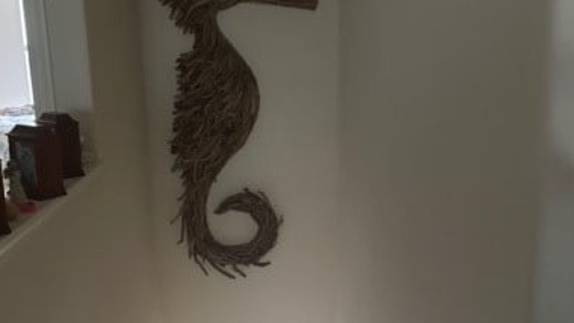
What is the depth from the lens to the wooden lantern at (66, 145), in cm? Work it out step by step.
Edge pixels: (52, 111), (81, 177)
Physical size across the line of sight ≈ 19.1 cm
Apparent size = √((81 - 52)² + (177 - 111)²) = 72 px
Focal length ≈ 760 px
Depth = focal length × physical size / apparent size = 760 × 19.1 / 72 = 201.6 cm
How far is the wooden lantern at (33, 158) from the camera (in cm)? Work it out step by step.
Edge pixels: (28, 124), (41, 201)
Physical size across the line of sight ≈ 18.8 cm
Apparent size = √((41 - 28)² + (201 - 124)²) = 78 px
Depth = focal length × physical size / apparent size = 760 × 18.8 / 78 = 183.2 cm
